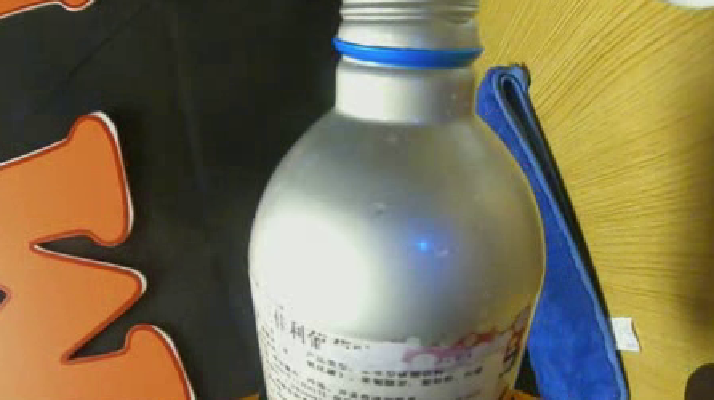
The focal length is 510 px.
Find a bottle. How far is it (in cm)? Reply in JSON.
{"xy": [393, 248], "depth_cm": 7.8}
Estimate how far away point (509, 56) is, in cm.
38.6
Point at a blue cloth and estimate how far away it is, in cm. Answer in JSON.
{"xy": [570, 344], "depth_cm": 34.6}
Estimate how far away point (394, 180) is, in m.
0.081
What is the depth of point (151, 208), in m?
0.491
